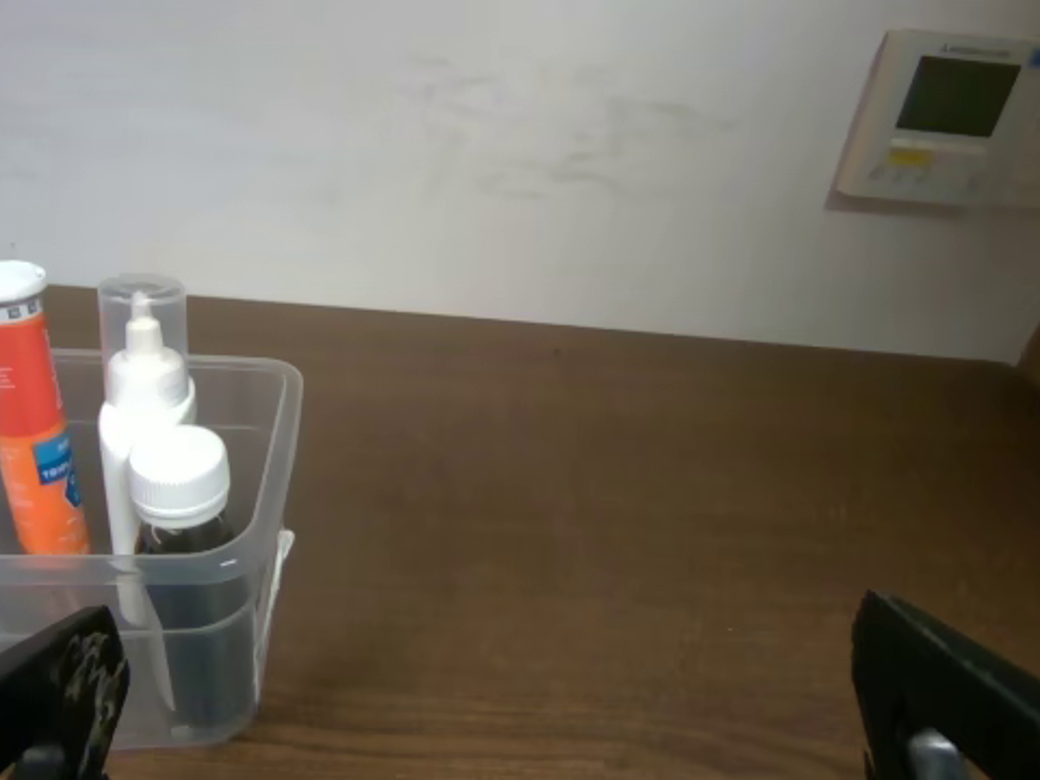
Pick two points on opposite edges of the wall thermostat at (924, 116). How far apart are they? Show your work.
Physical size ≈ 13.4 cm
Edges: (861, 110), (1027, 126)
Size in the image = √((1027 − 861)² + (126 − 110)²) = 167 px
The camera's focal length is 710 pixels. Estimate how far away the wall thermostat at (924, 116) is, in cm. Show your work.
Distance = focal length × physical size ÷ size in the image = 710 × 13.4 ÷ 167 = 57.0 cm
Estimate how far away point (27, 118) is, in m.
0.54
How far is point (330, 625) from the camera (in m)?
0.31
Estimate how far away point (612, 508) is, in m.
0.40
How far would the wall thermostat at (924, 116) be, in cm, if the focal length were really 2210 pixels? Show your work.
Distance = focal length × physical size ÷ size in the image = 2210 × 13.4 ÷ 167 = 177.3 cm
